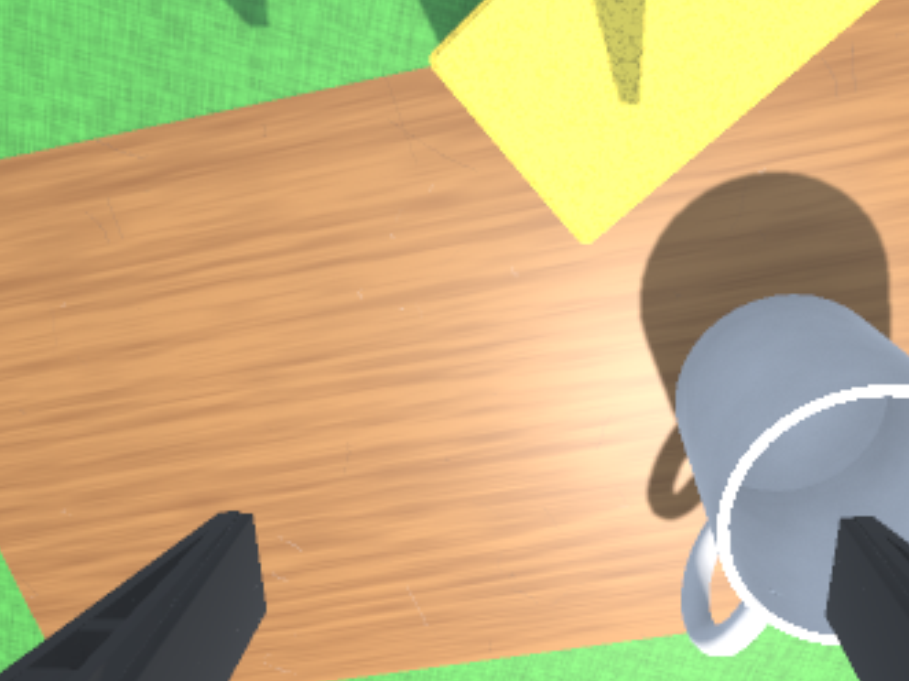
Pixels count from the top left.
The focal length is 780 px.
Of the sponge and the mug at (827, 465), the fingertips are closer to the sponge.
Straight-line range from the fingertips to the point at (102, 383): 25.4 centimetres.
